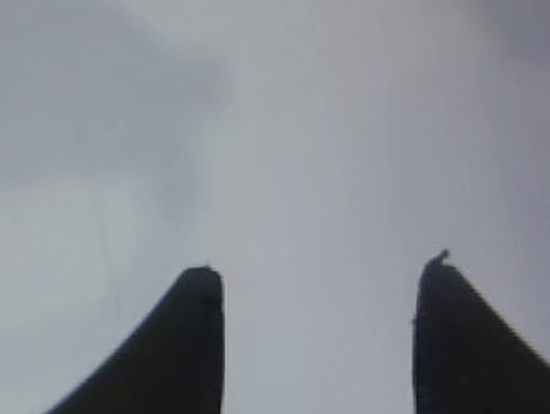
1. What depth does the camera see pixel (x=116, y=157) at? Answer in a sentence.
Along the camera's viewing axis, pixel (x=116, y=157) is 29.2cm out.
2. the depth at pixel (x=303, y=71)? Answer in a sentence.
As far as I can tell, pixel (x=303, y=71) is 29.1cm from the camera.
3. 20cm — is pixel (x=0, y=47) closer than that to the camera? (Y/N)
N
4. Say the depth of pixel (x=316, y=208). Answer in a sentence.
Pixel (x=316, y=208) has a depth from the camera of 29.5cm.
